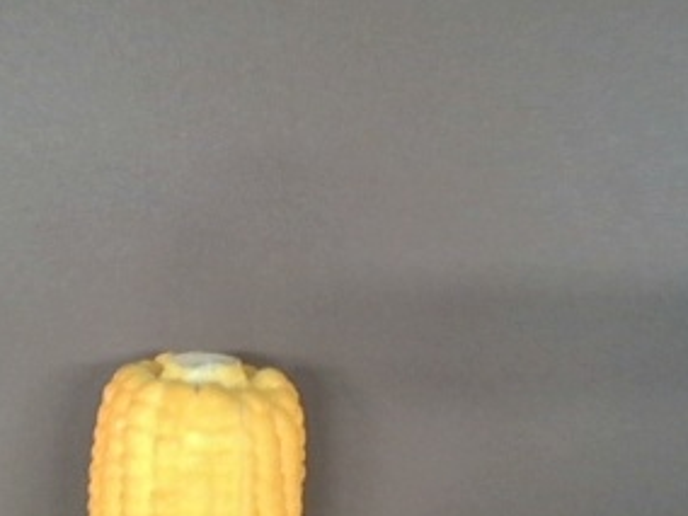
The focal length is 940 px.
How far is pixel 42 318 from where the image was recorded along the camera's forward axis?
0.240 m

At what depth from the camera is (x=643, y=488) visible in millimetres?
257

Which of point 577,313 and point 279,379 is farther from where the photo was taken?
point 577,313

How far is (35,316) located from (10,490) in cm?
4.8

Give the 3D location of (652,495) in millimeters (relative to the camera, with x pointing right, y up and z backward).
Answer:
(83, -65, -258)

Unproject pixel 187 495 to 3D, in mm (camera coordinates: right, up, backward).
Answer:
(-34, -52, -201)

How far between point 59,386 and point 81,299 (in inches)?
0.95

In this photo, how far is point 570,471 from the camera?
25.5cm

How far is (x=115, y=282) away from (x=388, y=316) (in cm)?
7.2

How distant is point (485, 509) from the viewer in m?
0.254

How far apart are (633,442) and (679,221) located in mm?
59

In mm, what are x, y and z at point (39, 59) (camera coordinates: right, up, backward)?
(-77, 50, -237)

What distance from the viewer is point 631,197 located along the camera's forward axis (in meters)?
0.253

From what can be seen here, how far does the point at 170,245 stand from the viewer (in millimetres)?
242

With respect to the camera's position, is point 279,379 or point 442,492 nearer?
point 279,379

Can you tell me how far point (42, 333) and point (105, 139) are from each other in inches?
2.09

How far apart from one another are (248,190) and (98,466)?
80 millimetres

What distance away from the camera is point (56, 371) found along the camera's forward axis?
241mm

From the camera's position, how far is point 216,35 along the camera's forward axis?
9.48 inches

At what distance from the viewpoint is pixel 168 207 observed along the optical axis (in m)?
0.242
